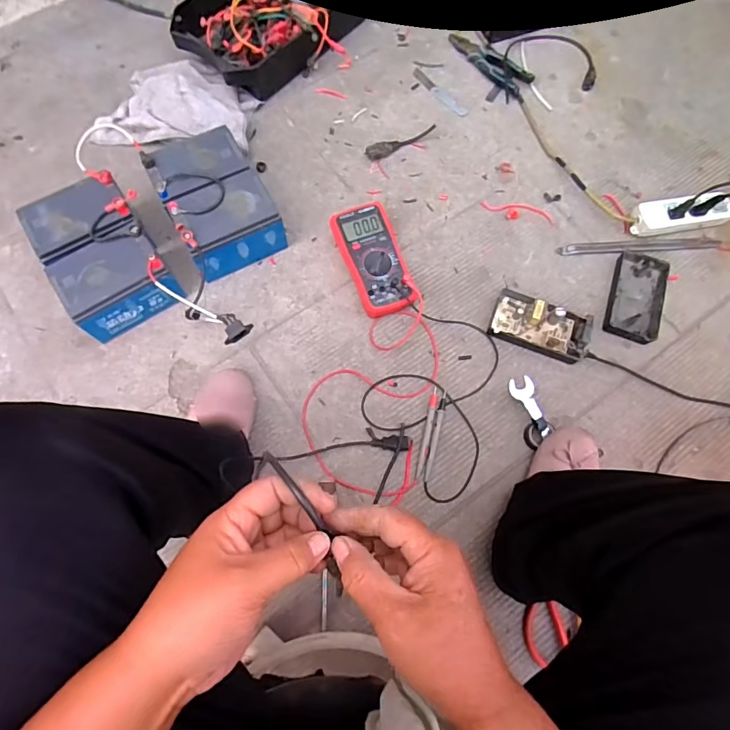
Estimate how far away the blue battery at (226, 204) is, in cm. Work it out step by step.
Edges: (182, 139), (249, 266)
Physical size across the line of sight ≈ 23.9 cm
Size in the image = √((249 - 182)² + (266 - 139)²) = 144 px
Focal length ≈ 480 px
Depth = focal length × physical size / size in the image = 480 × 23.9 / 144 = 79.7 cm
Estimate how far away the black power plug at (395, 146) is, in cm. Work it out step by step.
Edges: (364, 151), (436, 127)
Physical size across the line of sight ≈ 14.1 cm
Size in the image = √((436 - 364)² + (151 - 127)²) = 76 px
Depth = focal length × physical size / size in the image = 480 × 14.1 / 76 = 89.1 cm
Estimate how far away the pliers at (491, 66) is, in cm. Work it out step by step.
Edges: (450, 33), (528, 85)
Physical size across the line of sight ≈ 19.0 cm
Size in the image = √((528 - 450)² + (85 - 33)²) = 94 px
Depth = focal length × physical size / size in the image = 480 × 19.0 / 94 = 97.0 cm
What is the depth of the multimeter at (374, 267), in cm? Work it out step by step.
Edges: (352, 207), (395, 313)
Physical size across the line of sight ≈ 19.1 cm
Size in the image = √((395 - 352)² + (313 - 207)²) = 114 px
Depth = focal length × physical size / size in the image = 480 × 19.1 / 114 = 80.4 cm
